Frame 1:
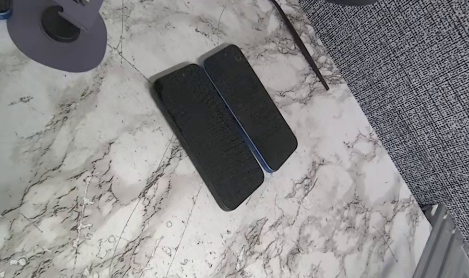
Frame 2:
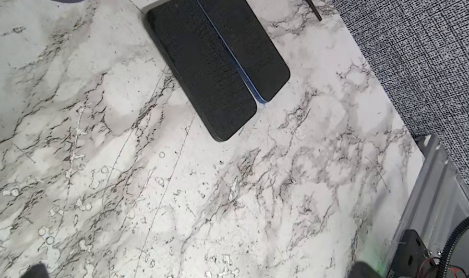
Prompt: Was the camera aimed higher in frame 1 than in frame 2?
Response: Yes.

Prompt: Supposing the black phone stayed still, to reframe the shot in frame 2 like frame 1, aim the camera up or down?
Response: Up.

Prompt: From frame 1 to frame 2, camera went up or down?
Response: Down.

